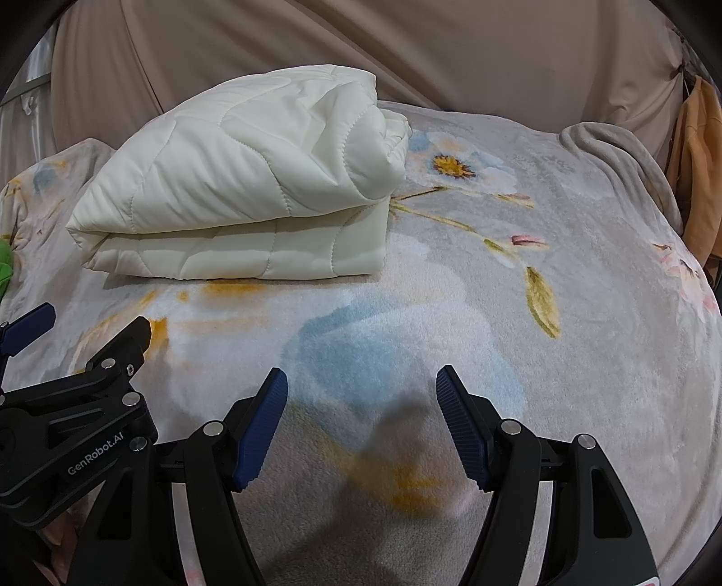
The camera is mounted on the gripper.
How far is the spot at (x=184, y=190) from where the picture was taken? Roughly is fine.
About 11 cm from the camera.
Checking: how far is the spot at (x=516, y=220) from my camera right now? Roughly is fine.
22 cm.
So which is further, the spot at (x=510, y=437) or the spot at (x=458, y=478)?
Looks like the spot at (x=458, y=478).
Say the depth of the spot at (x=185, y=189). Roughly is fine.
It's roughly 11 cm from the lens.
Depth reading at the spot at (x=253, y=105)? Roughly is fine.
The spot at (x=253, y=105) sits about 12 cm away.
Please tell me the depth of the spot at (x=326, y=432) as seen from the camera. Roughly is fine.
Roughly 11 cm from the viewpoint.
